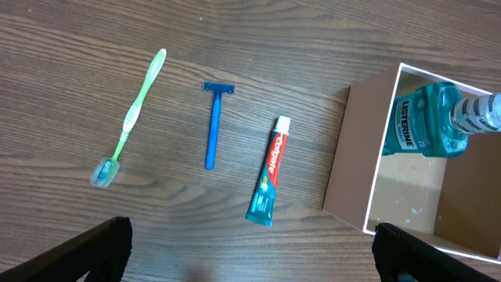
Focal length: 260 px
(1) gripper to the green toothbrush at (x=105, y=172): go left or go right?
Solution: left
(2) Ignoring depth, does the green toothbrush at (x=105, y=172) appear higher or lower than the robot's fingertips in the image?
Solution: higher
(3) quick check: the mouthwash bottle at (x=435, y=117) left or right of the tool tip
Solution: right
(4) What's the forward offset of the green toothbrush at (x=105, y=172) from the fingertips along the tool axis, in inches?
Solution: around 7.1 in
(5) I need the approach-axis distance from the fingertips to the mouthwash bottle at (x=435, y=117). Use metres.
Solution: around 0.157 m
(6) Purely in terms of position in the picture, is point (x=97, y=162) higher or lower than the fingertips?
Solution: higher
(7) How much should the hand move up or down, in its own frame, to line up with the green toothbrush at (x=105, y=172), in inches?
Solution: down by 3.6 in
